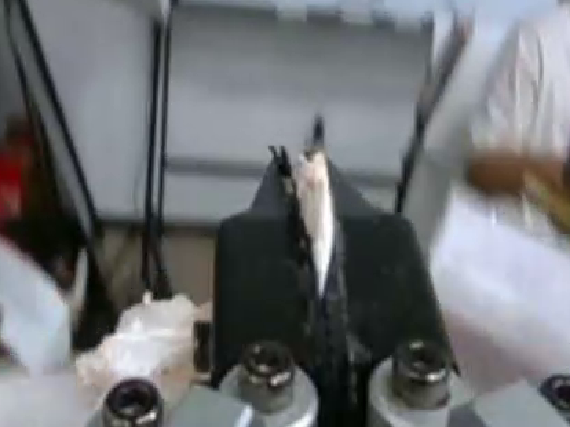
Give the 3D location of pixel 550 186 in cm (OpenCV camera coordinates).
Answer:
(60.3, -4.8, 157.1)

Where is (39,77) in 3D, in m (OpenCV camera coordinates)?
(-0.993, -0.412, 2.637)

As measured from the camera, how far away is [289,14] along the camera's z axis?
286.4cm

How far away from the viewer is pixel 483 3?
3092 millimetres

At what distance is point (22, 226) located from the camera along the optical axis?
2524mm

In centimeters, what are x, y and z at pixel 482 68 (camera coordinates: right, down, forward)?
(61.1, -34.2, 212.3)

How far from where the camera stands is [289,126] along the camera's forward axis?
3.13m

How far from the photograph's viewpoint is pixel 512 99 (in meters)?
1.84

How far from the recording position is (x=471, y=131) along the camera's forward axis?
1887 mm

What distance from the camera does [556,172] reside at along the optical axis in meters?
1.59

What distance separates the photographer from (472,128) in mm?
1893

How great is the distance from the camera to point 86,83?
2893mm
